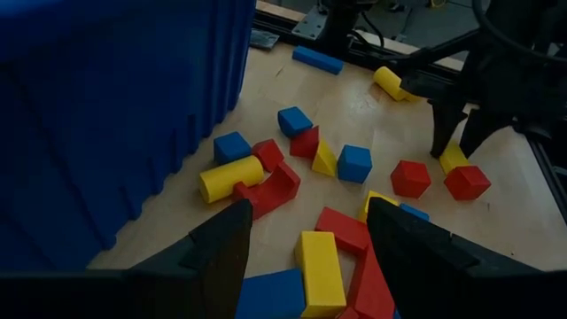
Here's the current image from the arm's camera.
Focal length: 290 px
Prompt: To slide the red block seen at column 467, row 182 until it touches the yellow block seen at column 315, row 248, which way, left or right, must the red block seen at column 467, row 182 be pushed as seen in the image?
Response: left

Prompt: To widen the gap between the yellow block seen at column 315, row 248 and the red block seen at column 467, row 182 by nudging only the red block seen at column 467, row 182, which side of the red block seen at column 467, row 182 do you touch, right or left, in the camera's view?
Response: left

